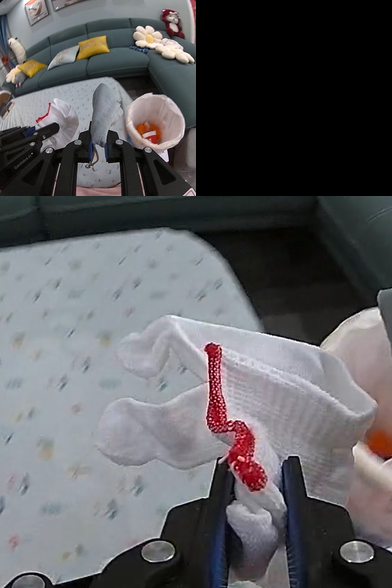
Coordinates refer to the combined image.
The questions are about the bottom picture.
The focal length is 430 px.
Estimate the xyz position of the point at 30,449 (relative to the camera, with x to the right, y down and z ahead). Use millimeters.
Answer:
(-148, 52, 360)

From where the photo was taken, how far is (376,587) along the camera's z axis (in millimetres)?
66

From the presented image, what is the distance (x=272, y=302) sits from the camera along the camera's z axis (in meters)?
1.15

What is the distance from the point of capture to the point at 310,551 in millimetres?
81

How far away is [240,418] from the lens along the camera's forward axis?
12.3cm

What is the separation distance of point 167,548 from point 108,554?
10.01 inches

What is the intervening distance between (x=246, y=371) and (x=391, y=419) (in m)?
0.50

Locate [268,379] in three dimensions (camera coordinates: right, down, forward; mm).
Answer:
(21, -4, 123)

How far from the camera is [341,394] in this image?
0.14 metres

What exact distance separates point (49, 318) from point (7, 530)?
0.781ft

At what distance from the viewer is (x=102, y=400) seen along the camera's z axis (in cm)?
39.6

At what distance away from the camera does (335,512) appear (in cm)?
9.3

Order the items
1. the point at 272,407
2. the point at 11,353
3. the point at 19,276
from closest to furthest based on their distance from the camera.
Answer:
the point at 272,407 < the point at 11,353 < the point at 19,276

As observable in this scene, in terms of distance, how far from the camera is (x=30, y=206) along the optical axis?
0.83 meters

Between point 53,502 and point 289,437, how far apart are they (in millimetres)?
264

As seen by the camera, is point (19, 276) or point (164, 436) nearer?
point (164, 436)

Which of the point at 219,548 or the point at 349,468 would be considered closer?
the point at 219,548

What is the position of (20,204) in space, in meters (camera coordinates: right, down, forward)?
(-0.394, -0.391, 0.814)

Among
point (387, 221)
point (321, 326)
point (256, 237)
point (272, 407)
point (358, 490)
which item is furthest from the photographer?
point (256, 237)

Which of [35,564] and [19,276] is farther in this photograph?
[19,276]

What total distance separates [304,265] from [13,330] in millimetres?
1025

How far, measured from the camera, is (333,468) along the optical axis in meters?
0.13

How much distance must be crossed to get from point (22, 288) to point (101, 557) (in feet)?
1.09
